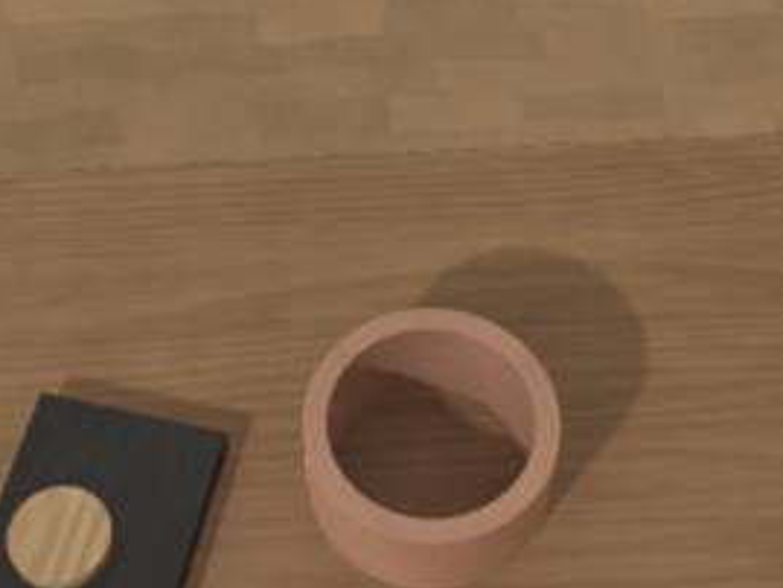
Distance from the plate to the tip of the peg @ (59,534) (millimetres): 7
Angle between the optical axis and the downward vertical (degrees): 30
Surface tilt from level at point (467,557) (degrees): 90
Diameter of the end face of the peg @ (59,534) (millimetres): 38
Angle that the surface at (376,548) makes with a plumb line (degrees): 0
